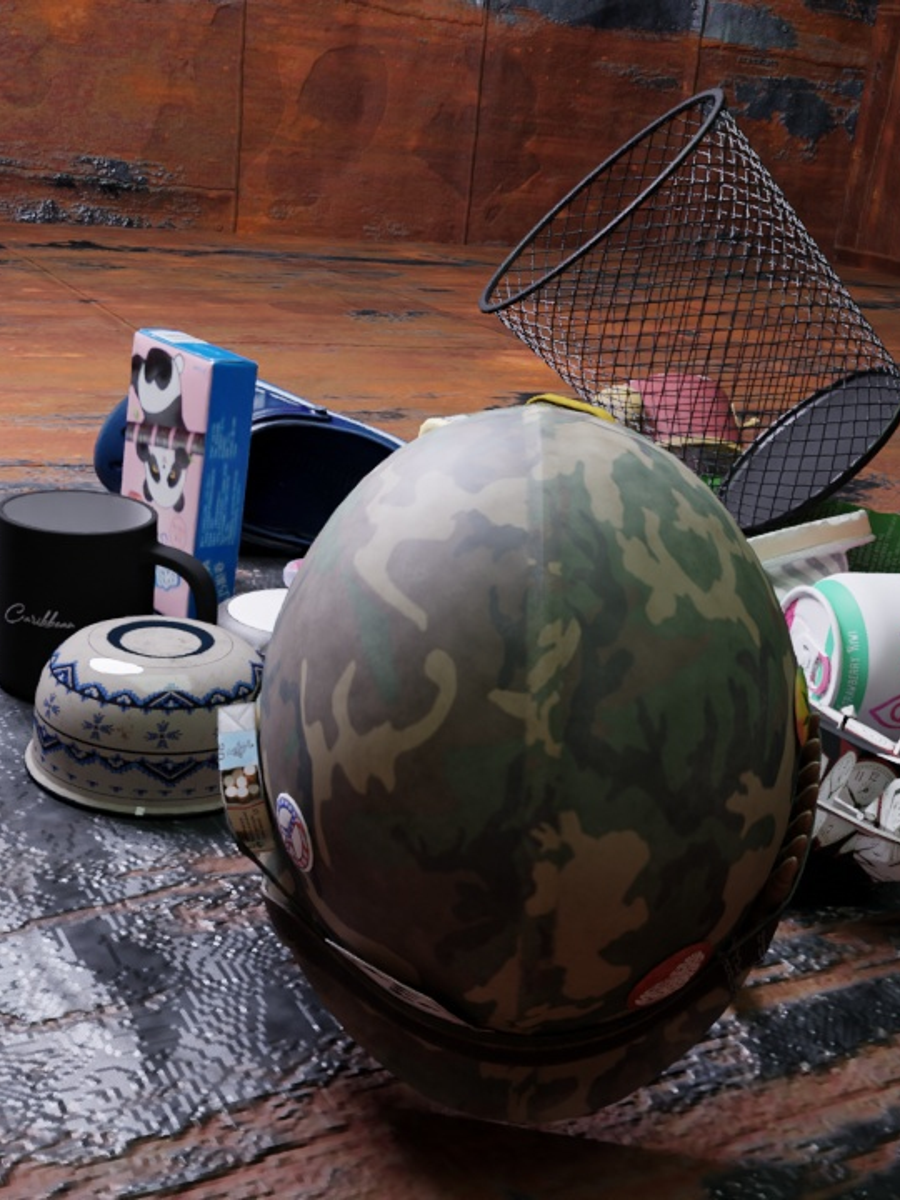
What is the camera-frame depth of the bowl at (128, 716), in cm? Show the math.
Opposite edges: (34, 692), (258, 692)
Real size parallel to the image plane ≈ 10.0 cm
Size in the image = 258 − 34 = 224 px
Focal length ≈ 1530 px
Distance = focal length × real size ÷ size in the image = 1530 × 10.0 ÷ 224 = 68.3 cm
